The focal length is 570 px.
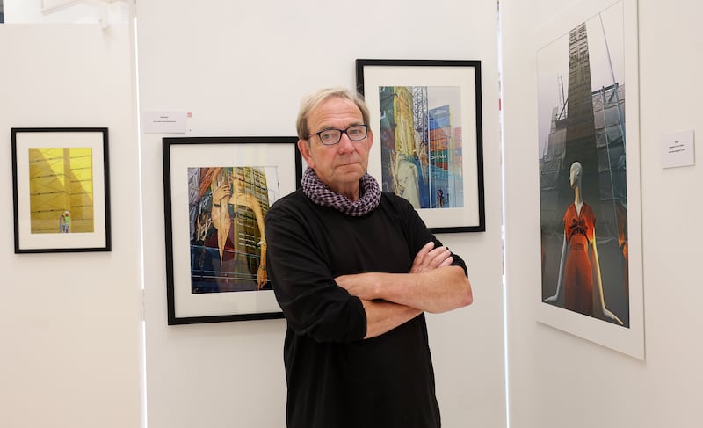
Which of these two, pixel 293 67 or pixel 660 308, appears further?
pixel 293 67

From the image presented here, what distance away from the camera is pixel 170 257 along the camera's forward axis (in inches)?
88.6

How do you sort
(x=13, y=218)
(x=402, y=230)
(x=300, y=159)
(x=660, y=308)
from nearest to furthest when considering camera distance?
1. (x=660, y=308)
2. (x=402, y=230)
3. (x=300, y=159)
4. (x=13, y=218)

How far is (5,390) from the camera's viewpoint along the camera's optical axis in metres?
3.48

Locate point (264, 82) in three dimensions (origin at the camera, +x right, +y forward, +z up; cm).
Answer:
(-36, 235, 54)

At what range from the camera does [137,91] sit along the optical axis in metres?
2.29

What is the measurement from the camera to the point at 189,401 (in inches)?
90.0

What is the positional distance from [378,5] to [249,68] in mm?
618

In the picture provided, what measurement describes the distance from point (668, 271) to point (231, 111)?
1.65 meters

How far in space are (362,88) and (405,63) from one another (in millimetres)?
215

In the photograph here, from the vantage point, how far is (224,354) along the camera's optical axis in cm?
231

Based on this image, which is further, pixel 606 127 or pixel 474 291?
pixel 474 291

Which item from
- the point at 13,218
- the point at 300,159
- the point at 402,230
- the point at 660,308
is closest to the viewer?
the point at 660,308

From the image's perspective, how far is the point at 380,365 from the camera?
1727 mm

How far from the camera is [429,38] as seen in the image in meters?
2.47

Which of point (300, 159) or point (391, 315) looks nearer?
point (391, 315)

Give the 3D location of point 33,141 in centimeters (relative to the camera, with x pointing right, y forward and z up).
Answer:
(-188, 338, 43)

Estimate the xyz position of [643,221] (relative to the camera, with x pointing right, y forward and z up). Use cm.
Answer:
(86, 167, -2)

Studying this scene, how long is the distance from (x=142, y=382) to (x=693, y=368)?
1.94 meters

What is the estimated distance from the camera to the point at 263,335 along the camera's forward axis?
233 centimetres

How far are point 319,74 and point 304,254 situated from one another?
101 centimetres

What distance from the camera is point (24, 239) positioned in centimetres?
339

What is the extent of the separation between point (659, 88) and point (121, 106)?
2.96 metres
